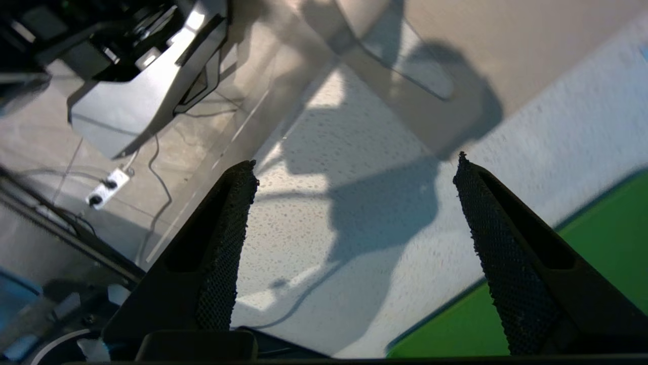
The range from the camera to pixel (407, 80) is 9.6 in.
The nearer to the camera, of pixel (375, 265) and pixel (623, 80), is pixel (623, 80).
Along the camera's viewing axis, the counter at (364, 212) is 12.3 in out.
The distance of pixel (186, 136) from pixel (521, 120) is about 42.4 in.
